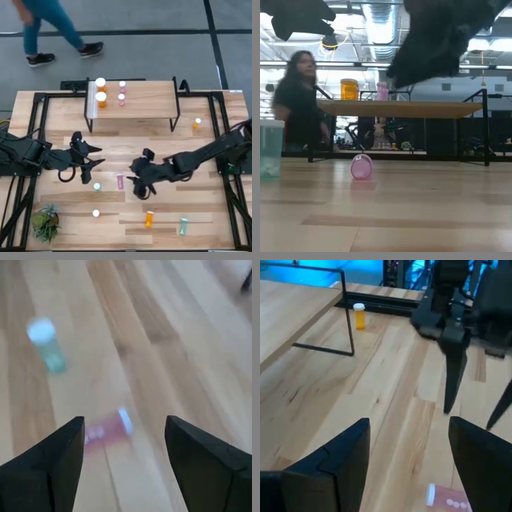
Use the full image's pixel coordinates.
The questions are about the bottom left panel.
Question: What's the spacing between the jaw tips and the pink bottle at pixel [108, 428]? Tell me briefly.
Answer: 0.126 m.

